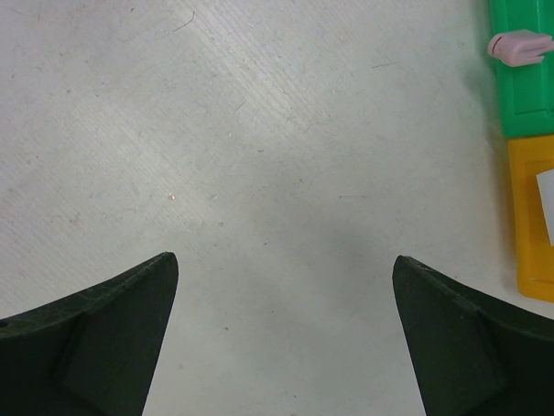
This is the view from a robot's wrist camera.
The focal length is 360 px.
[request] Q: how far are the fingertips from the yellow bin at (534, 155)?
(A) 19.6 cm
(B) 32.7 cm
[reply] A
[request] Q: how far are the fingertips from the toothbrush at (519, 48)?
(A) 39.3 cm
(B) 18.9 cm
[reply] B
